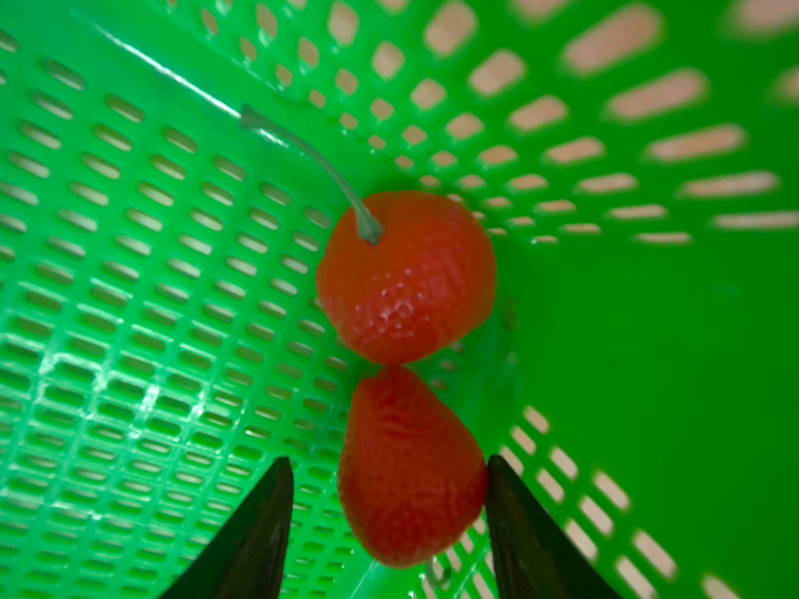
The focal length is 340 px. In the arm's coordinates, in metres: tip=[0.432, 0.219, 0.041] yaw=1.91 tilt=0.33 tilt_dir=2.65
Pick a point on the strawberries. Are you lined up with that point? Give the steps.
Strawberries: pixel (410, 474)
Going straight down, the gripper lands at: (384, 483)
Offset right in the image ≈ 0.006 m
Offset up in the image ≈ 0.005 m
Image right, in the arm's axes = (cos(yaw), sin(yaw)) = (cos(1.91), sin(1.91)) = (-0.333, 0.943)
Image up, in the arm's axes = (-sin(yaw), cos(yaw)) = (-0.943, -0.333)
Move = offset right × image right + offset up × image up = 0.006 × (-0.333, 0.943) + 0.005 × (-0.943, -0.333) = (-0.007, 0.004) m
Goal = tip + move = (0.432, 0.219) + (-0.007, 0.004) = (0.425, 0.223) m
Length of the move = √((-0.007)² + 0.004²) = 0.008 m
Lined up (within 0.02 m)? 0.008 < 0.02, so yes
